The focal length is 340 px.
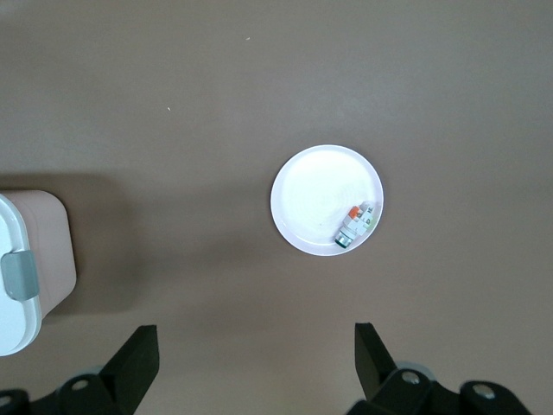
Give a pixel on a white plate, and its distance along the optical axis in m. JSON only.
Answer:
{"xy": [311, 204], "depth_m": 0.565}

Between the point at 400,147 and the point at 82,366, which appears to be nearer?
the point at 400,147

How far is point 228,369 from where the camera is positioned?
2.070 ft

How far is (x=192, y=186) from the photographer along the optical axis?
565mm

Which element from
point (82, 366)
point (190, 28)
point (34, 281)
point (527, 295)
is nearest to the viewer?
point (34, 281)

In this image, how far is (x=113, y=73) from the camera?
1.744 feet

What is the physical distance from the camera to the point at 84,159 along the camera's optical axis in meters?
0.559

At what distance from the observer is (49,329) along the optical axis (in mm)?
621

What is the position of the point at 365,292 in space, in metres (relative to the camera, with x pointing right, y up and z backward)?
(0.155, -0.150, -0.597)

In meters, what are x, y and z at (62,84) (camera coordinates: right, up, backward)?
(-0.349, 0.202, -0.536)

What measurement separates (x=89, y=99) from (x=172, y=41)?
0.167 metres

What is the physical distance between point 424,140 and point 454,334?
0.359 meters

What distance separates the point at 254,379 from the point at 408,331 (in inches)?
11.91

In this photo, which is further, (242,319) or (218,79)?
(242,319)

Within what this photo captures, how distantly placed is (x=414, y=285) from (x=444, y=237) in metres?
0.100

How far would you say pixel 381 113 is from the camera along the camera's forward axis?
0.538 metres

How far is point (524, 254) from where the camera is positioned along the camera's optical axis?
0.579 meters

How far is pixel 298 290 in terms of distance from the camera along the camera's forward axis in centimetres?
59.8
